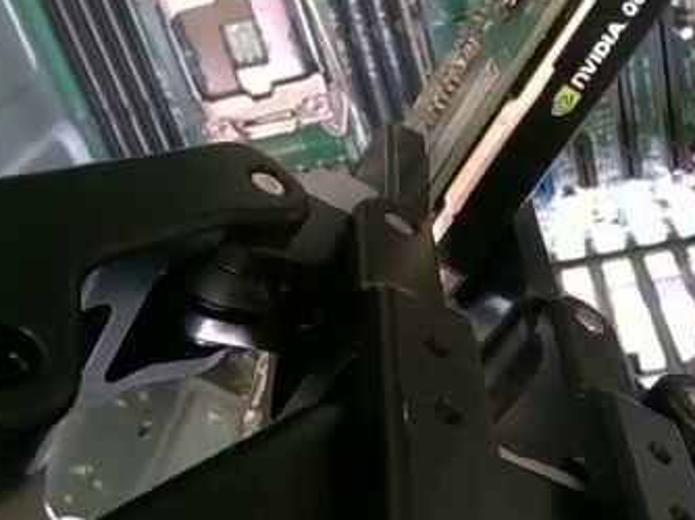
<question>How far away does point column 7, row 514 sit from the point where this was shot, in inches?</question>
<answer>Around 2.7 inches.</answer>
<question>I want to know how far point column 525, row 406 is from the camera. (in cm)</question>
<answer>Around 11.1 centimeters.</answer>
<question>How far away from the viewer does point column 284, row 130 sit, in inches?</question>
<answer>Around 14.9 inches.</answer>
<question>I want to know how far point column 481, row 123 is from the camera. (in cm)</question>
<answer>Around 13.1 centimeters.</answer>
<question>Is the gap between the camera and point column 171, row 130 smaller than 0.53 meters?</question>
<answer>Yes.</answer>
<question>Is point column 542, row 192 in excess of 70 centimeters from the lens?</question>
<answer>No.</answer>
